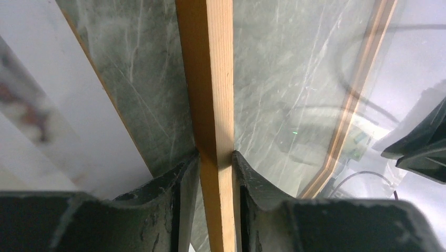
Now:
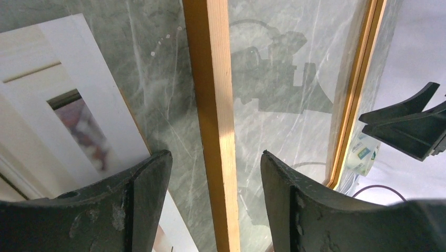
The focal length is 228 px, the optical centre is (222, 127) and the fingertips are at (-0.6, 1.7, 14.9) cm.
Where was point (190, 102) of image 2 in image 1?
[166, 59]
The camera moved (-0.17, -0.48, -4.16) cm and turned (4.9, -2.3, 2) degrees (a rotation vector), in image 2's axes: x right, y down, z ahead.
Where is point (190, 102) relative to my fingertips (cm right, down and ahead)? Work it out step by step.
Same point in image 1: (166, 59)
Lens distortion: small
Corrected for the turn = (166, 59) rotated by (-4.9, 2.3, -2) degrees = (175, 82)
Shift in y = 82 - 102 = -20 px
Pixels from centre = 82 - 127 = -45 px
Depth = (focal length * move down - pixels from centre * move ahead) / shift = (228 * (-0.48) - (-45) * (-4.16)) / (-20) = (-109.44 - 187.2) / (-20) = -296.64 / (-20) = 14.8 cm
Right of the camera = (x - centre x) * depth / focal length = (190 - 222) * 14.8 / 228 = -2.1 cm
Down from the camera = (y - centre y) * depth / focal length = (102 - 127) * 14.8 / 228 = -1.6 cm
From the fingertips = (right, down, depth) - fingertips = (-2.1, -1.6, 14.8) - (-0.6, 1.7, 14.9) = (-1.5, -3.3, -0.1) cm
Between the fingers? no
